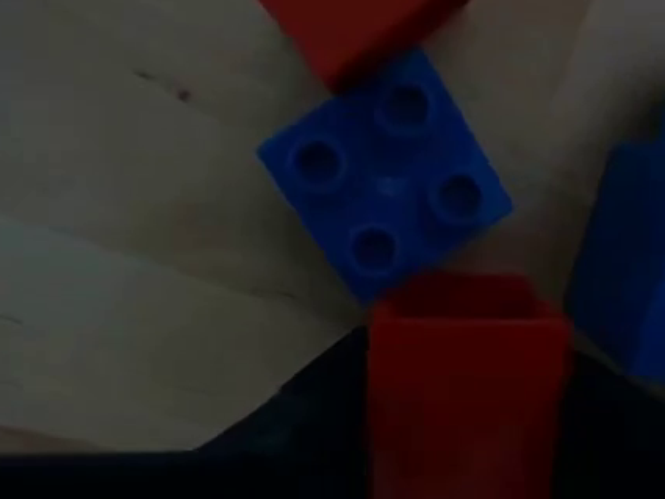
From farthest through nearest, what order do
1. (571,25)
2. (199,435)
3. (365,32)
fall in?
(199,435) → (571,25) → (365,32)

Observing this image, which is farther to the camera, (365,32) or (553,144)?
(553,144)

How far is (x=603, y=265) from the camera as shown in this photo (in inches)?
3.46

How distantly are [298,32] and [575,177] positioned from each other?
6.2cm

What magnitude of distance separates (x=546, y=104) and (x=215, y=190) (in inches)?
2.62

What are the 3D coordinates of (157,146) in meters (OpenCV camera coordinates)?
(-0.033, -0.020, 0.102)

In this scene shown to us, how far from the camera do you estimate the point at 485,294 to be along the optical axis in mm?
92

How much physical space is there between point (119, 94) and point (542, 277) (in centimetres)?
8.9

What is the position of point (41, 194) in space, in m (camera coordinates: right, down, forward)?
(-0.055, -0.010, 0.105)

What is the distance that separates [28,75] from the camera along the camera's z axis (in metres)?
0.10

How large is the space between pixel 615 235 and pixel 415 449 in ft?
0.17

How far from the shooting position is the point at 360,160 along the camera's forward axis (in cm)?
8.0

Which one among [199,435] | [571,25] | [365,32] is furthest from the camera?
[199,435]

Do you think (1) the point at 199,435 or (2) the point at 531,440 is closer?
(2) the point at 531,440

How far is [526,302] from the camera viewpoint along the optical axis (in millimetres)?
86

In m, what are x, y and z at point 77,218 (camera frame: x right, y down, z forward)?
(-0.049, -0.006, 0.106)

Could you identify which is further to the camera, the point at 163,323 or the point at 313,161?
the point at 163,323

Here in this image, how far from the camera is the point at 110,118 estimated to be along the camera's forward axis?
4.00 inches

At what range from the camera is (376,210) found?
3.20 inches

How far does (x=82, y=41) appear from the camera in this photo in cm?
9.9

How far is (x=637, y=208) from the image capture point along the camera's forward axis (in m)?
0.08

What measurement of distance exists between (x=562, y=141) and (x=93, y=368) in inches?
4.17

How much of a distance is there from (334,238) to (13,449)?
0.285 feet
